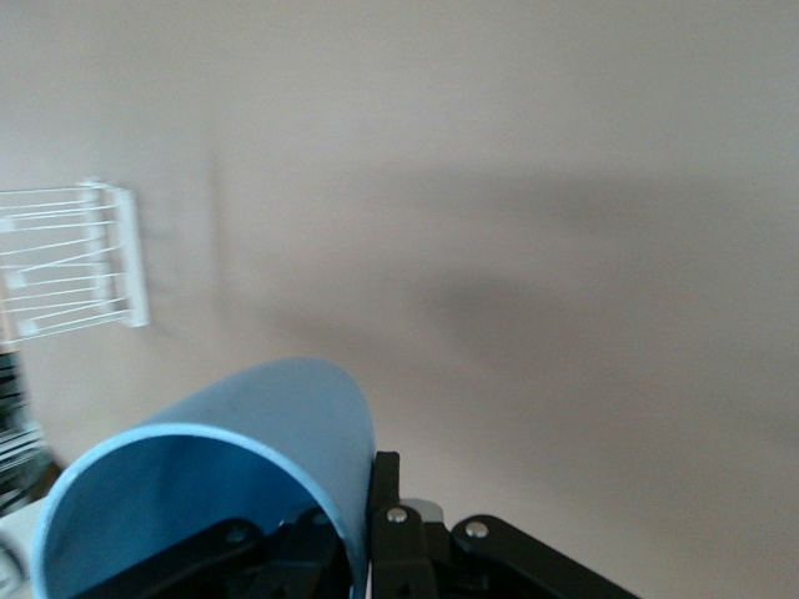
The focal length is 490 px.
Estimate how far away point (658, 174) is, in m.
0.33
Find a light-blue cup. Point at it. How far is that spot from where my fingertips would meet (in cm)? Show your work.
Where the fingertips would meet: pixel (370, 477), depth ≈ 16.4 cm
Light-blue cup: pixel (276, 439), depth ≈ 11.8 cm
Forward = object depth − fingertip depth = 11.8 − 16.4 = -4.6 cm
Right of the fingertips ≈ -2.0 cm
Down from the fingertips ≈ -2.6 cm
Total distance = √(forward² + right² + down²) = √((-4.6)² + (-2.0)² + (-2.6)²) = 5.6 cm
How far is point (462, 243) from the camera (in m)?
0.43
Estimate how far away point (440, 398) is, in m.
0.49
